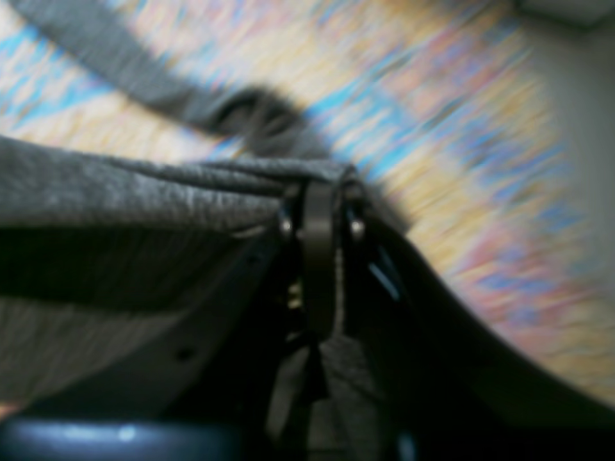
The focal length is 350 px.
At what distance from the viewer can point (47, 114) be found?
237 millimetres

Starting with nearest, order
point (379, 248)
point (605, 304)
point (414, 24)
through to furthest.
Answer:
point (379, 248) → point (605, 304) → point (414, 24)

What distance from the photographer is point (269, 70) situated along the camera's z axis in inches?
11.48

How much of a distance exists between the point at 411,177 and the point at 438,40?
189 millimetres

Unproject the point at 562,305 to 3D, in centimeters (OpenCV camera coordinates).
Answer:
(18.8, 5.6, 24.6)

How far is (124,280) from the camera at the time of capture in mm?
190

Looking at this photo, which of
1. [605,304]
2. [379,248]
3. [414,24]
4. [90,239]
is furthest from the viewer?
[414,24]

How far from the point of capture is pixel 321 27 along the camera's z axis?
32.9 cm

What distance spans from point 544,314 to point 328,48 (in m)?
0.282

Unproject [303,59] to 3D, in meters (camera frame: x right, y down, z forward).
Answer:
(-0.003, -0.149, 0.305)

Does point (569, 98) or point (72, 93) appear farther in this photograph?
point (569, 98)

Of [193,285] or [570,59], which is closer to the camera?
[193,285]

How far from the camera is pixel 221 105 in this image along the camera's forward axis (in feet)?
0.873

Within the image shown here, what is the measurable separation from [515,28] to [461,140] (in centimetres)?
22.5

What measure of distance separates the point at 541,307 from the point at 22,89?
0.387m

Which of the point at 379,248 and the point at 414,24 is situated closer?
the point at 379,248

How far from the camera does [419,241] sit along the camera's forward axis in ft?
0.809

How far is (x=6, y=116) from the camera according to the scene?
23.1cm

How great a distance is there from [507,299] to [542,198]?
0.360 ft

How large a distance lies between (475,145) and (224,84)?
21.6 centimetres

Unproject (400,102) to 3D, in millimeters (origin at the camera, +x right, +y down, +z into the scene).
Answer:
(82, -113, 305)

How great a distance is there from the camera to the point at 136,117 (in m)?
0.248

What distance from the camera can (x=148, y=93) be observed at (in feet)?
0.851
